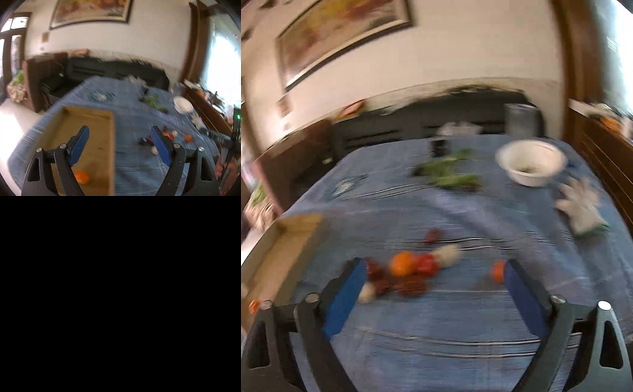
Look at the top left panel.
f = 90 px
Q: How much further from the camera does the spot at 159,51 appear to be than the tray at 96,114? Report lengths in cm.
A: That's about 101.9 centimetres.
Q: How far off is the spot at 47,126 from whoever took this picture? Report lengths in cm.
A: Roughly 21.5 centimetres.
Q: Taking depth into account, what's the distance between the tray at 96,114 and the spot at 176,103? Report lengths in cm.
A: About 50.0 centimetres.
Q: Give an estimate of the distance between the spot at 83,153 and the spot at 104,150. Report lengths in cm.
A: About 6.0 centimetres apart.
